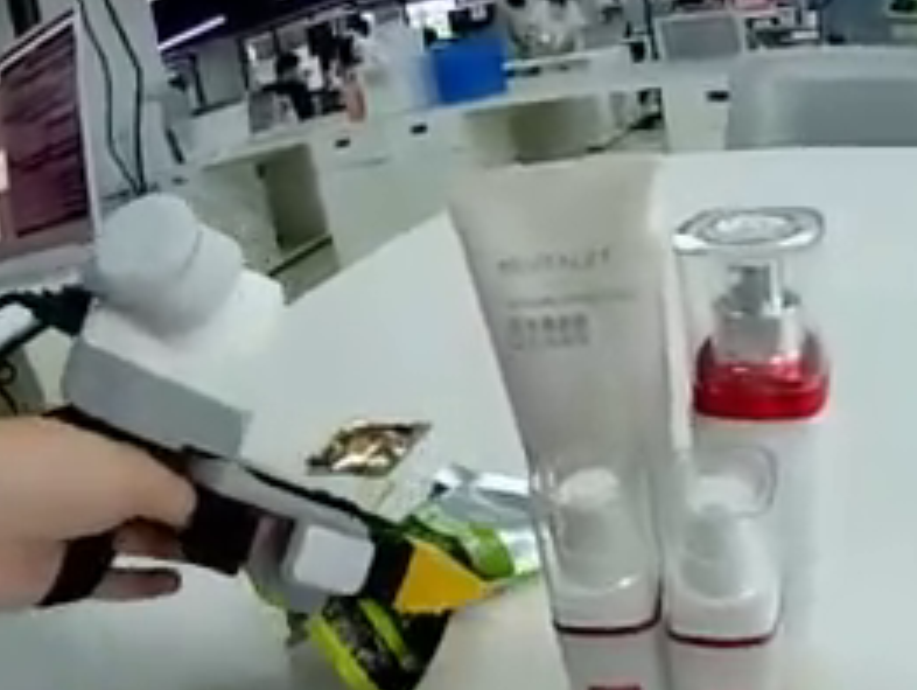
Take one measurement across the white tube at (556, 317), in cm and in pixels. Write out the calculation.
True size ≈ 5.0 cm
Opposite edges: (487, 324), (664, 308)
Size in the image = √((664 - 487)² + (324 - 308)²) = 178 px
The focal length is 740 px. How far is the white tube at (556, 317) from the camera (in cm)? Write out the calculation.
Distance = focal length · true size / size in the image = 740 · 5.0 / 178 = 20.8 cm
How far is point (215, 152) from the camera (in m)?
3.142
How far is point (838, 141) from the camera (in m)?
1.119
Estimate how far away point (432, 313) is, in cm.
65.1
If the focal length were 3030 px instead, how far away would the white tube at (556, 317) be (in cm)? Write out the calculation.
Distance = focal length · true size / size in the image = 3030 · 5.0 / 178 = 85.1 cm
